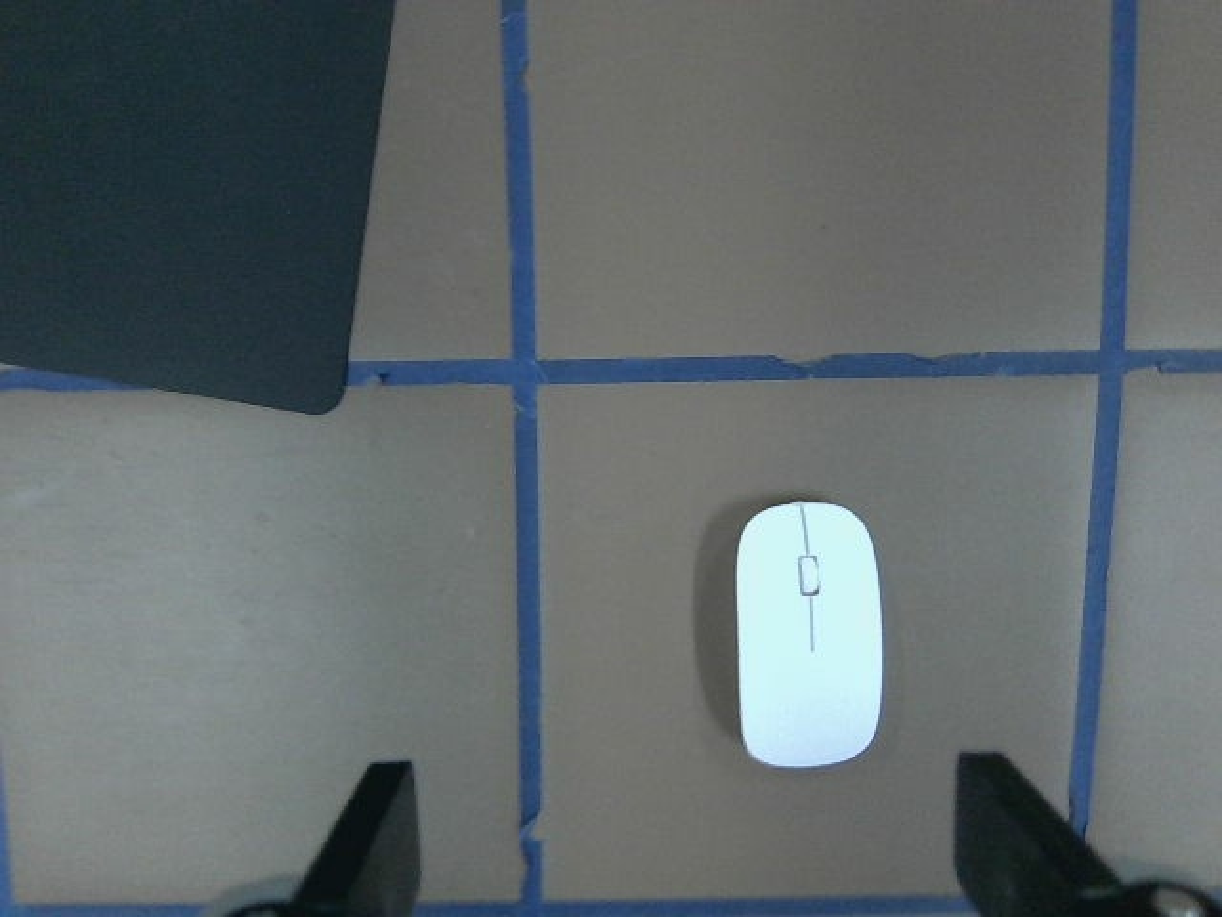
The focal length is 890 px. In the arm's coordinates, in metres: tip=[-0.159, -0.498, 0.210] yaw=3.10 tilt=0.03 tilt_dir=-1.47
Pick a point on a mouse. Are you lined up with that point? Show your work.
Mouse: pixel (808, 591)
Where the gripper would land: (646, 551)
Offset right in the image: about 0.064 m
Offset up in the image: about -0.012 m
Image right, in the arm's axes = (cos(yaw), sin(yaw)) = (cos(3.10), sin(3.10)) = (-0.999, 0.042)
Image up, in the arm's axes = (-sin(yaw), cos(yaw)) = (-0.042, -0.999)
Move = offset right * image right + offset up * image up = 0.064 * (-0.999, 0.042) + (-0.012) * (-0.042, -0.999) = (-0.063, 0.015) m
Target = tip + move = (-0.159, -0.498) + (-0.063, 0.015) = (-0.222, -0.483) m
Length of the move = sqrt((-0.063)^2 + 0.015^2) = 0.065 m
Lined up (within 0.02 m)? 0.065 >= 0.02, so no
